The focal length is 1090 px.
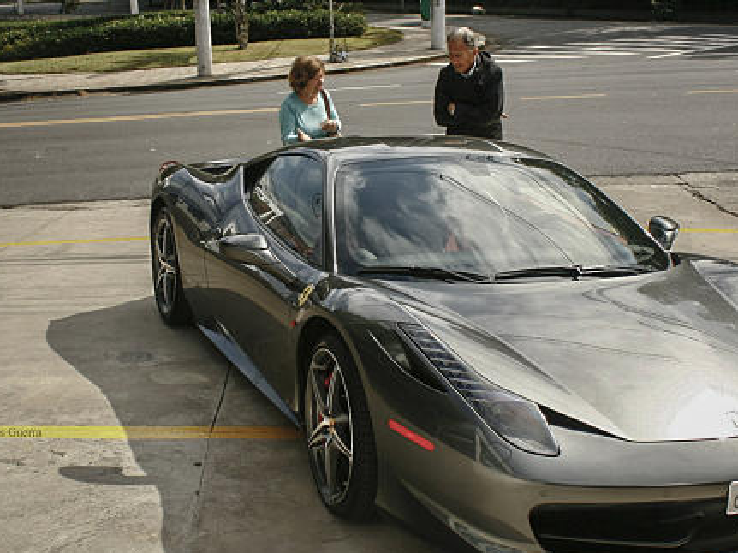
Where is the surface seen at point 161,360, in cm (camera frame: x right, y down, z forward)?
(-112, 46, 600)

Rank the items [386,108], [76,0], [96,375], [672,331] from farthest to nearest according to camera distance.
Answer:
[76,0] → [386,108] → [96,375] → [672,331]

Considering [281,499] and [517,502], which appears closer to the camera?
[517,502]

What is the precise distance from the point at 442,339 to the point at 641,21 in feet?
128

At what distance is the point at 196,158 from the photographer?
13.1m

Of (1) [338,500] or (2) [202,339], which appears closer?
(1) [338,500]

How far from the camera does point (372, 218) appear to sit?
4.65 m

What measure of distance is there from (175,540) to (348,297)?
1.08 m

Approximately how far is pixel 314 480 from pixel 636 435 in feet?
4.80

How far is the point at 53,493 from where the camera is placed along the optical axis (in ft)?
14.4

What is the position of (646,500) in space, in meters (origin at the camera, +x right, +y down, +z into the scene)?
(0.83, 0.67, 3.22)

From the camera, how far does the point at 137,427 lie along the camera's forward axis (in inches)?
199

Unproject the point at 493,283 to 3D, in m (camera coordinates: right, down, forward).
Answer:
(0.49, 0.03, 4.25)

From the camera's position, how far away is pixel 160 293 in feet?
22.0

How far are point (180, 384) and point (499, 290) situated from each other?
6.92ft

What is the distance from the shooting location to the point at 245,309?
516 cm

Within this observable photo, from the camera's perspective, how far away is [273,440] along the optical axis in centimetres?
489

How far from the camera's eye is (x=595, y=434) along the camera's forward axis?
3335 millimetres

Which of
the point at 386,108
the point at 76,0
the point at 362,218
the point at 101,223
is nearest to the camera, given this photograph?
the point at 362,218

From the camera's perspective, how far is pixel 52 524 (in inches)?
162

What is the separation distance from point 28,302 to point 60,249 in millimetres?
1627

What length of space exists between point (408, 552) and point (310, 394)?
0.79m

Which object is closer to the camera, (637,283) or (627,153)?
(637,283)
